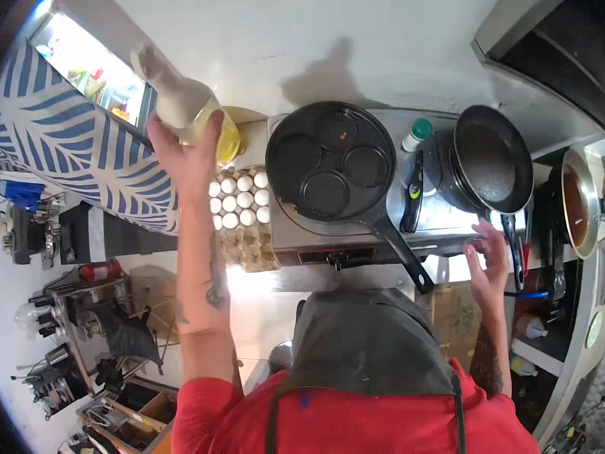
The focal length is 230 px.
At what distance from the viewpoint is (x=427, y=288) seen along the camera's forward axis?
395mm

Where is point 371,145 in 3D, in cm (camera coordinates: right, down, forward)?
(14.6, -17.9, 47.1)

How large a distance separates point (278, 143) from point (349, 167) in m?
0.16

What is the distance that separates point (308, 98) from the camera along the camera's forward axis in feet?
1.90

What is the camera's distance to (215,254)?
1.070ft

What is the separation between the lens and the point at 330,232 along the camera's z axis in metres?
0.48

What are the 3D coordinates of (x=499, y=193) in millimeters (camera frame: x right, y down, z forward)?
(500, -93, 437)

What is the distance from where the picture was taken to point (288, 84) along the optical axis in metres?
0.51

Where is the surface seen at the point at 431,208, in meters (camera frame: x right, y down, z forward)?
(0.297, -0.047, 0.480)

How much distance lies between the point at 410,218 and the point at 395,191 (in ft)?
0.23

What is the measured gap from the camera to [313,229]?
0.48 meters

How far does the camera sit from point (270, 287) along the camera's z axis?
4.458 ft

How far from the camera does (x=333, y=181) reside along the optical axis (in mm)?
474

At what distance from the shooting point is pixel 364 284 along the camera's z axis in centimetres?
66.1
